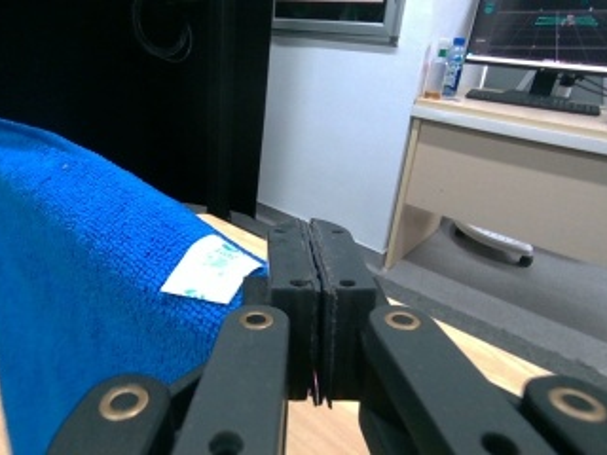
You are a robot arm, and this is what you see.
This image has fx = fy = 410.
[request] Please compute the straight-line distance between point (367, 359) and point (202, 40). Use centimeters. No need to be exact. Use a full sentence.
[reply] The Euclidean distance from point (367, 359) to point (202, 40) measures 176 cm.
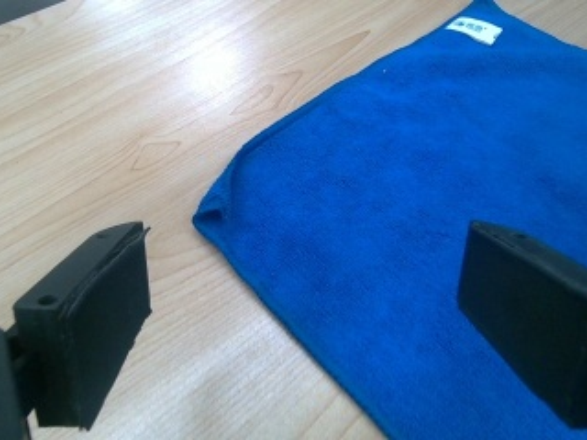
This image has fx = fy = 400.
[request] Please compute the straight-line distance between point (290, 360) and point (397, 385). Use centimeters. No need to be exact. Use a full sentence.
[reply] The Euclidean distance from point (290, 360) to point (397, 385) measures 4 cm.
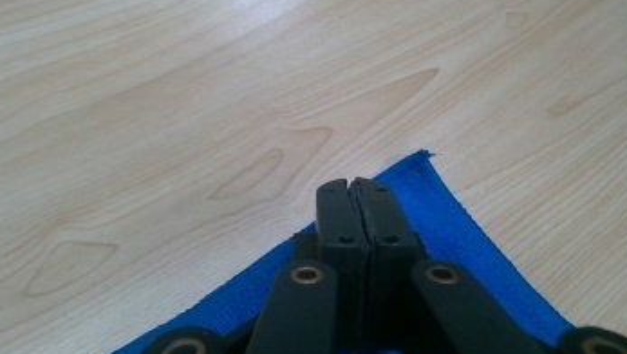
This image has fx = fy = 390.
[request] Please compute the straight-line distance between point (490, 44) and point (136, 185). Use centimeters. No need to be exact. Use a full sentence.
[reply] The Euclidean distance from point (490, 44) to point (136, 185) measures 20 cm.
